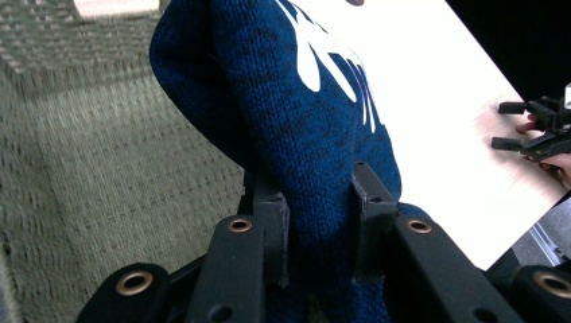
Operator: Guess how far the spot at x=204, y=18 is from the lens. Give it in centimetres.
Robot: 8.6 cm
Operator: What distance is there between the spot at x=280, y=253 and the spot at x=26, y=255? Give it in centimetres.
Robot: 22.2 cm
Operator: Which would the camera see as farther away: the spot at x=435, y=37 or the spot at x=358, y=171?
Robot: The spot at x=435, y=37
Operator: In the actual world, the spot at x=358, y=171 is how far from the spot at x=204, y=18? Give it in centimetres.
Robot: 6.7 cm
Operator: What's the as-the-crow-flies distance from the spot at x=230, y=168 to the spot at x=435, y=37? Give it in centimetres.
Robot: 52.0 cm
Operator: Between the spot at x=280, y=253 and the spot at x=336, y=84, which is at greater depth?
Robot: The spot at x=336, y=84
Operator: Report the depth value at the spot at x=26, y=255. Give it in centimetres.
Robot: 20.4 cm
